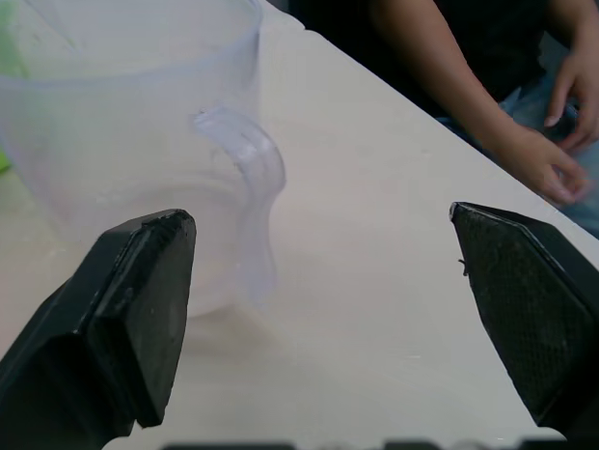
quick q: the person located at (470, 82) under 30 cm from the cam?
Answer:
No.
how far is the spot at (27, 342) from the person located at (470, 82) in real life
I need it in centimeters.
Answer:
~62.7 cm.
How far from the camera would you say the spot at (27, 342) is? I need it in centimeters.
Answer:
~5.4 cm.
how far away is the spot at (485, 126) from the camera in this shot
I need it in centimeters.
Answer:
~55.3 cm.
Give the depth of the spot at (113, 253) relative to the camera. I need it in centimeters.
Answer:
~6.6 cm.
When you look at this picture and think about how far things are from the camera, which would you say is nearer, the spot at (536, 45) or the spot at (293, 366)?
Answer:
The spot at (293, 366).
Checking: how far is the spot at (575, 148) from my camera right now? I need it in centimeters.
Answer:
~59.5 cm.
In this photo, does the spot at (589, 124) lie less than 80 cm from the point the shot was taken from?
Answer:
Yes.
